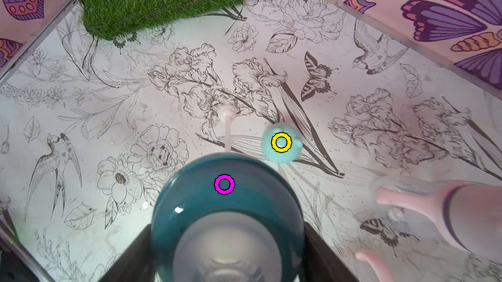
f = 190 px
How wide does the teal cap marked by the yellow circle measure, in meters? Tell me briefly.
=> Close to 0.067 m.
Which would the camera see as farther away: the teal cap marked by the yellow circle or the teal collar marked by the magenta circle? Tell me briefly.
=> Probably the teal cap.
